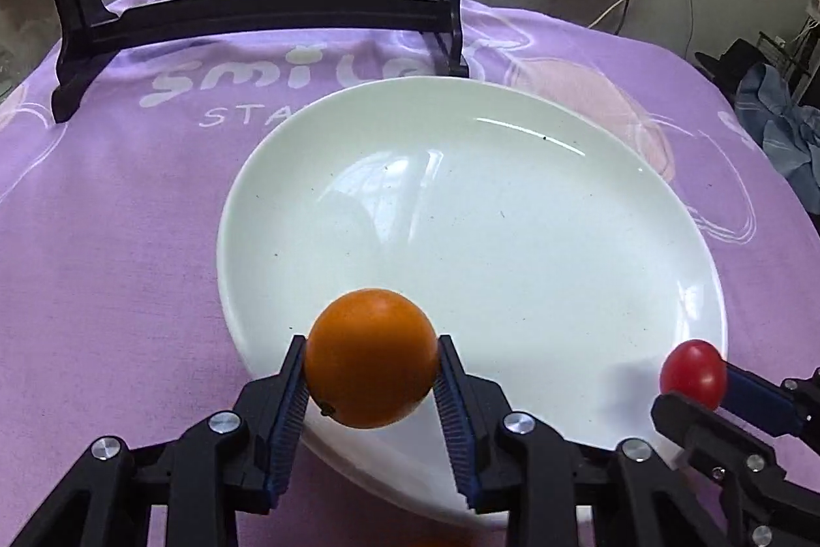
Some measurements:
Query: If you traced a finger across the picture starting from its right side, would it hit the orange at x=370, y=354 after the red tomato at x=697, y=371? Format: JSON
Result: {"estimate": "yes"}
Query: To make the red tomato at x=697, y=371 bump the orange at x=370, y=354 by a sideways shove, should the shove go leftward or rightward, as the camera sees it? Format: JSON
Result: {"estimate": "leftward"}
